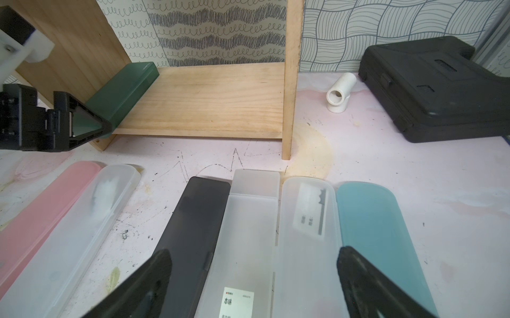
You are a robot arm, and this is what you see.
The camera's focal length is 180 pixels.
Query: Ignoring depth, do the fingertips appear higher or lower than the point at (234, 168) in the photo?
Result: Lower.
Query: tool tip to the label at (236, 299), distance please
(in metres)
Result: 0.125 metres.
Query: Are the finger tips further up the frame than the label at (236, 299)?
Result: Yes.
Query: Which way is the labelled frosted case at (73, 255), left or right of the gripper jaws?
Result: Left.
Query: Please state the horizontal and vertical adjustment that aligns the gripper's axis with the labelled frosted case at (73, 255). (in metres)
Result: 0.254 metres to the left and 0.142 metres down.
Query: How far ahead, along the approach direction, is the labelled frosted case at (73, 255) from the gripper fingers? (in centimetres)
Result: 10.1 centimetres.
